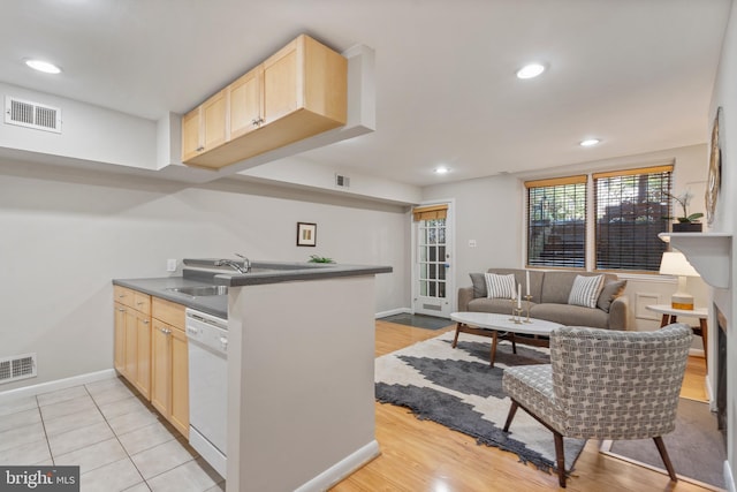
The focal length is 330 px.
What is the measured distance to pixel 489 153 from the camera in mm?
4133

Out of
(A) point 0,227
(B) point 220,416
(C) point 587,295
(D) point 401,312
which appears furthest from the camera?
(D) point 401,312

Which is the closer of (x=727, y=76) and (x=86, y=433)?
(x=727, y=76)

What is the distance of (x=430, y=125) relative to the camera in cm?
318

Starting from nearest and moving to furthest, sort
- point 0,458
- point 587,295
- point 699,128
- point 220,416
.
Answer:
point 220,416 → point 0,458 → point 699,128 → point 587,295

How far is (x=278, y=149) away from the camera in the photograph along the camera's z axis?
2.51 meters

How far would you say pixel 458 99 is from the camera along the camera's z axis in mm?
2631

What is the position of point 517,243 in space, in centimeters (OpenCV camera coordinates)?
(234, -4, 519)

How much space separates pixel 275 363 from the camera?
152 centimetres

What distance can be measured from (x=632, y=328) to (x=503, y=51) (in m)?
4.12

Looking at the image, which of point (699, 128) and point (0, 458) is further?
point (699, 128)

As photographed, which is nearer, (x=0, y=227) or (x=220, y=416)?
(x=220, y=416)

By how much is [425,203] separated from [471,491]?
16.3ft

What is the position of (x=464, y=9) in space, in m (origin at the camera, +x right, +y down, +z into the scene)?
(0.48, -1.17, 1.63)

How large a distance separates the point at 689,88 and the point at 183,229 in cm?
459

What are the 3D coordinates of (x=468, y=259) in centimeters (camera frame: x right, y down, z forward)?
(172, 24, 570)

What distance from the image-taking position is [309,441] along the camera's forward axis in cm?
164

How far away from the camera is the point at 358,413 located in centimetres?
191

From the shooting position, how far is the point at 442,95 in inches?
101

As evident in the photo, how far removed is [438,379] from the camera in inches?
120

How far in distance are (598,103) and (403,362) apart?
2929mm

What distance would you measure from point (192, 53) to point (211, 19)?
1.30ft

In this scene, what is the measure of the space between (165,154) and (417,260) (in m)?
4.56
